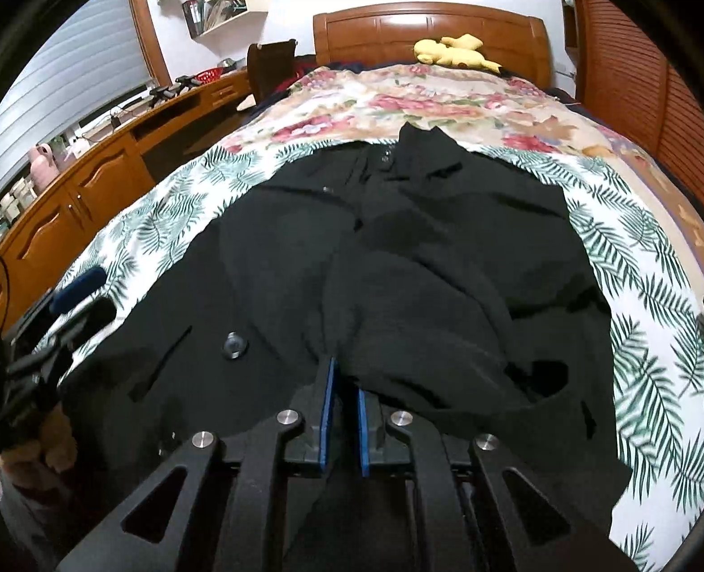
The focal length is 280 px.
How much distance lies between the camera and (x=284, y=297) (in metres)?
0.211

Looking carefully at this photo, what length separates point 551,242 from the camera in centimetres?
20.5

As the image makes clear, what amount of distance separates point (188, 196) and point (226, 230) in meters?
0.241

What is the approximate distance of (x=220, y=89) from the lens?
3.695ft

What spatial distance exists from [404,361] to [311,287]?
0.107 meters

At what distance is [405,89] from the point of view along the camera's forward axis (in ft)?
2.821

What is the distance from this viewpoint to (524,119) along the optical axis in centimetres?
51.1

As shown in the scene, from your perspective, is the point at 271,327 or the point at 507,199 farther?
the point at 507,199

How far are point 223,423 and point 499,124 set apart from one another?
2.365 ft

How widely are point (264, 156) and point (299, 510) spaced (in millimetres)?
567

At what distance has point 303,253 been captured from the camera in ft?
0.793

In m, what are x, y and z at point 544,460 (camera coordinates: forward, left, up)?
(0.097, -0.102, -0.090)

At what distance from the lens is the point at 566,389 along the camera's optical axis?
0.121 m

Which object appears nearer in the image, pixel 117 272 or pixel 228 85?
pixel 117 272

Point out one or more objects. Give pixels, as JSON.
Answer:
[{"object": "wooden desk", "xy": [84, 184]}]

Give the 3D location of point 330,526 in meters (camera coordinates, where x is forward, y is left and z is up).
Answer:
(0.105, 0.011, -0.127)

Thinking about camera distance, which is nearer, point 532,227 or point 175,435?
point 175,435

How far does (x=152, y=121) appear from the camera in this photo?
848mm
